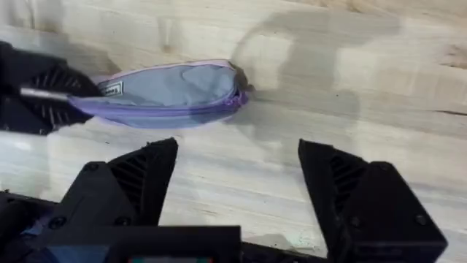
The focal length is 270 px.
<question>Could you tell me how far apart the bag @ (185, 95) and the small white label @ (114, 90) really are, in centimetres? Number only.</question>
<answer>10.4</answer>
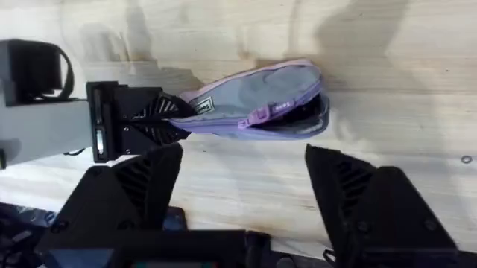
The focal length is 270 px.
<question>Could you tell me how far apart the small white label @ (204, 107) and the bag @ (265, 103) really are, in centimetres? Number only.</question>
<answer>10.3</answer>
